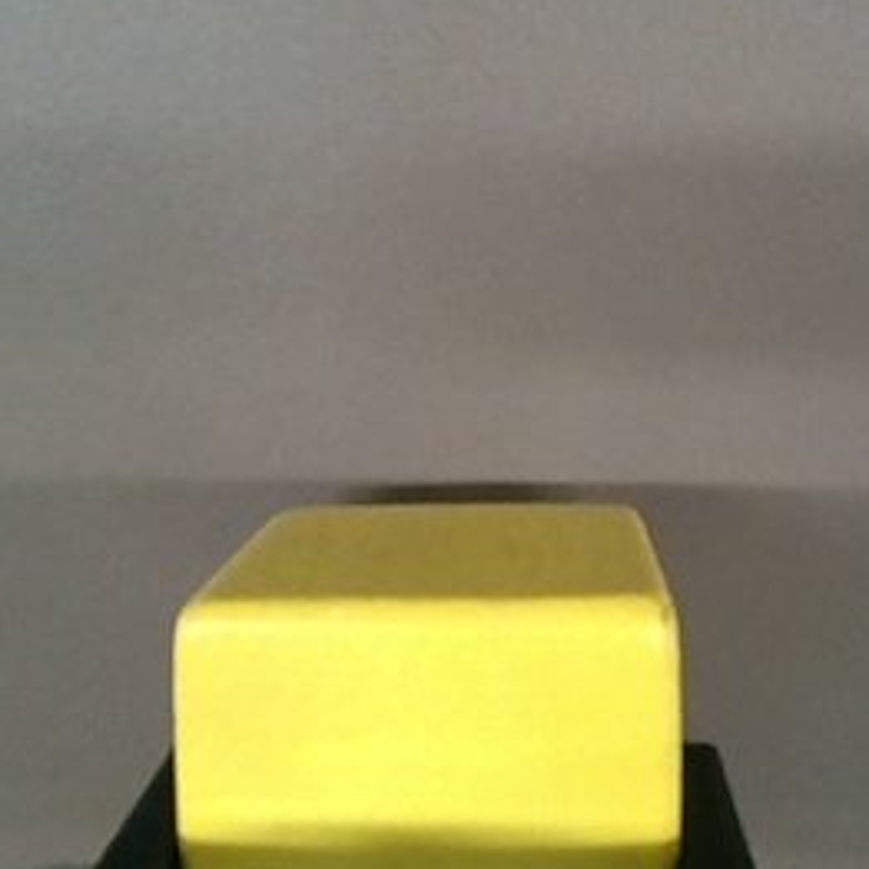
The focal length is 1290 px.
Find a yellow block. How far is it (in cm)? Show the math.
Location: (422, 691)
Opposite edges: (177, 789), (678, 789)
Size in pixels = 678 - 177 = 501 px
True size ≈ 5.1 cm
Depth = focal length × true size / size in pixels = 1290 × 5.1 / 501 = 13.1 cm
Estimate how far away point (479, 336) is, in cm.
18.5
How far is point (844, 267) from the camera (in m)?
0.180
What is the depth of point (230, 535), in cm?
19.3
